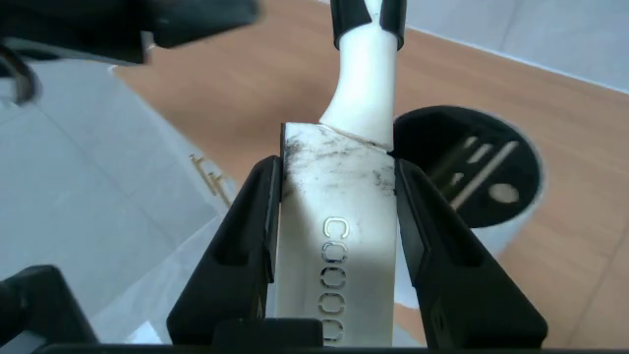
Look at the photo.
> How much farther from the camera is the spot at x=129, y=201 than the spot at x=357, y=153? Tell me briefly.
My estimate is 997 millimetres.
> For the log: distance between the spot at x=576, y=146 and the spot at x=218, y=296? Tell me briefly.
Straight line: 662 millimetres.
> Looking at this photo, what's the depth of the spot at x=471, y=269? Tell me briefly.
It's about 80 millimetres away.
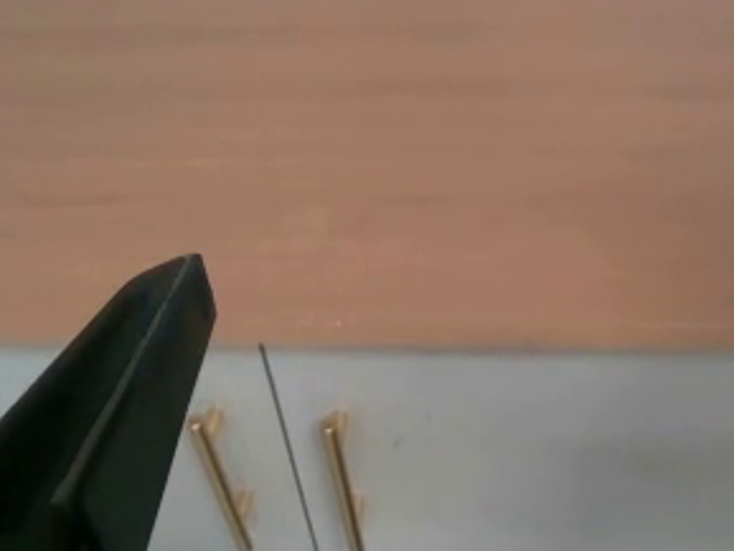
> How much farther from the camera is the spot at x=514, y=1 than the spot at x=237, y=410? Tell me briefly.
My estimate is 242 millimetres.
> For the log: distance between the spot at x=463, y=252 and the spot at x=514, y=1? Tell me briefly.
Straight line: 372 millimetres.
> Looking at this photo, what's the depth of the spot at x=252, y=544? Tell me briefly.
It's about 599 millimetres away.
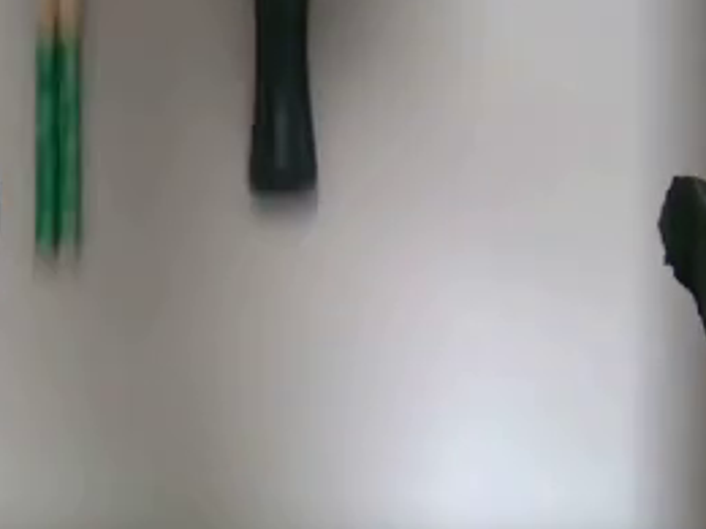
> For the log: distance between the spot at x=539, y=343 and the spot at x=438, y=392? Tell me briefly.
Straight line: 38 millimetres.
> Looking at this photo, what's the depth of the spot at x=278, y=12? Tell me briefly.
It's about 289 millimetres away.
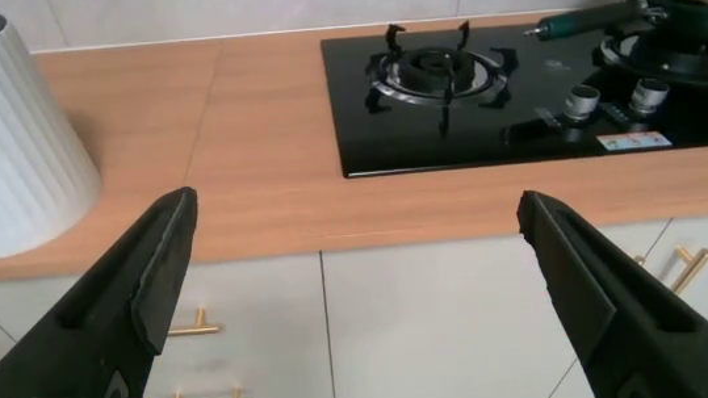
> For the log: distance between the spot at x=5, y=234 and the spot at x=415, y=59? Tell me briefly.
Straight line: 597 millimetres.
> Looking at this photo, what's the depth of the spot at x=5, y=234? Tell me briefly.
It's about 416 millimetres away.
